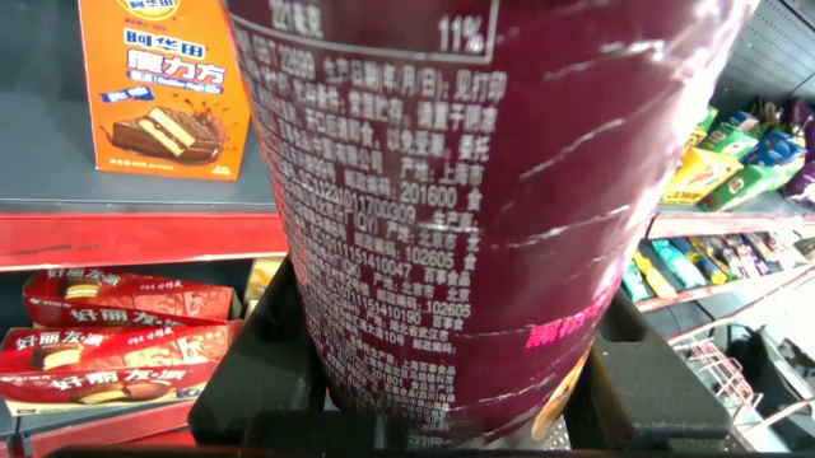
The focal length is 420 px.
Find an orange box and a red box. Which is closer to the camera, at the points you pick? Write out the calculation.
Orange box: at (166, 84), depth ≈ 27.8 cm
Red box: at (83, 298), depth ≈ 48.0 cm
Comparison: 27.8 < 48.0
Closer: orange box
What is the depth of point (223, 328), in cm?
53.0
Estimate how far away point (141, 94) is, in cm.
27.7
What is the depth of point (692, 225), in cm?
79.1
